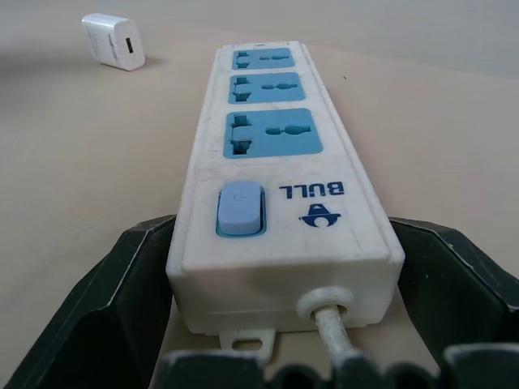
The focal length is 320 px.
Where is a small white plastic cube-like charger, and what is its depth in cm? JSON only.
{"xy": [114, 38], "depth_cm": 22.7}
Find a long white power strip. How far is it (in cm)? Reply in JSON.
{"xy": [284, 237], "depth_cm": 7.5}
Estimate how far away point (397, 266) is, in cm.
7.1
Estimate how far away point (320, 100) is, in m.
0.129
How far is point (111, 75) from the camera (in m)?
0.245
